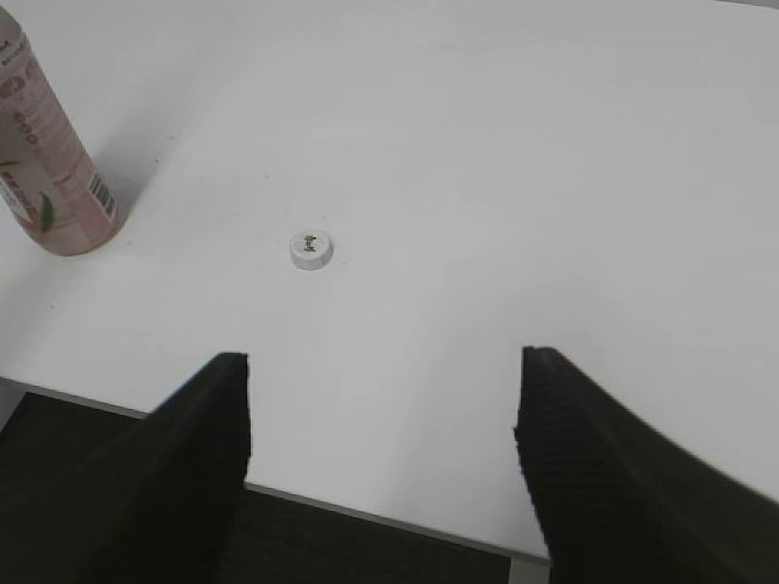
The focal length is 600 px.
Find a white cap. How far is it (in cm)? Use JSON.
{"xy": [309, 246], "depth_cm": 42.2}
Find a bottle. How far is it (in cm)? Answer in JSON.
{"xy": [57, 197], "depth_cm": 38.3}
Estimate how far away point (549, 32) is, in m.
0.60
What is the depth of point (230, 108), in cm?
52.3
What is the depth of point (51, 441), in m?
1.13
